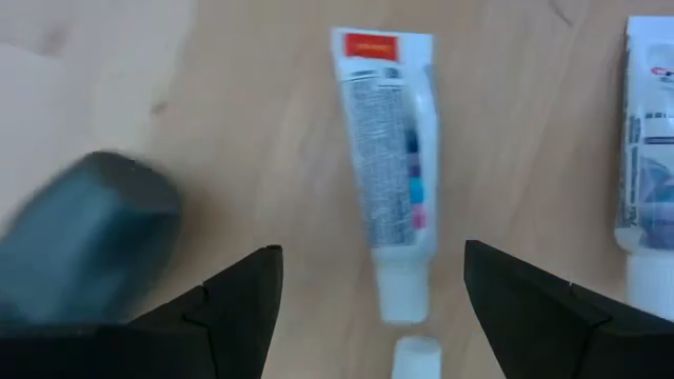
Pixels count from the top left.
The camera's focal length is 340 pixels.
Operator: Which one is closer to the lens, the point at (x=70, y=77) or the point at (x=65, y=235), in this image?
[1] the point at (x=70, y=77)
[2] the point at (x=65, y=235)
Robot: [2]
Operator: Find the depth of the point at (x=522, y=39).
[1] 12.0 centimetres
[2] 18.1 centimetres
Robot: [1]
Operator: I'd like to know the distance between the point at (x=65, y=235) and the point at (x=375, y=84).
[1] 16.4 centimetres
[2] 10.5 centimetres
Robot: [2]
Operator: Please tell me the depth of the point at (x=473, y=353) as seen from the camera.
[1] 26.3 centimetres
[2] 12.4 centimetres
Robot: [2]
